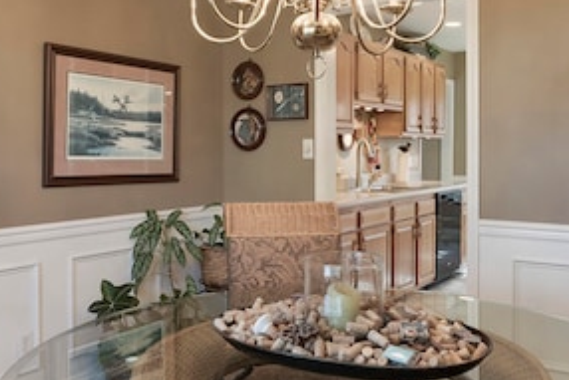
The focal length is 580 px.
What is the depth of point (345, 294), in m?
1.50
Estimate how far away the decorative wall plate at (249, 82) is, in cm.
376.6
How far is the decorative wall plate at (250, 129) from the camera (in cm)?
376.8
